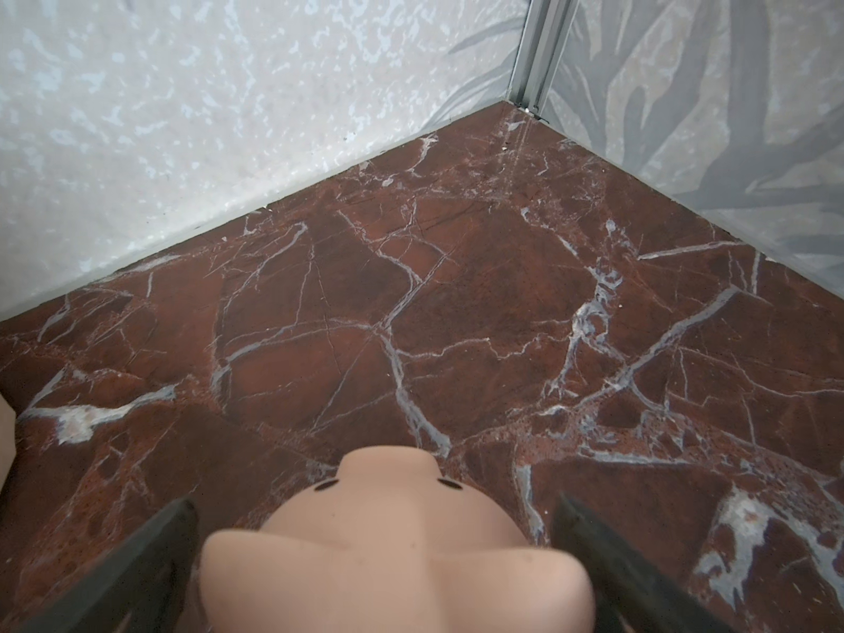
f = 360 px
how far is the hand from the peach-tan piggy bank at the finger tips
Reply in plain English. Right now, the peach-tan piggy bank is 1.1 in from the gripper tips.
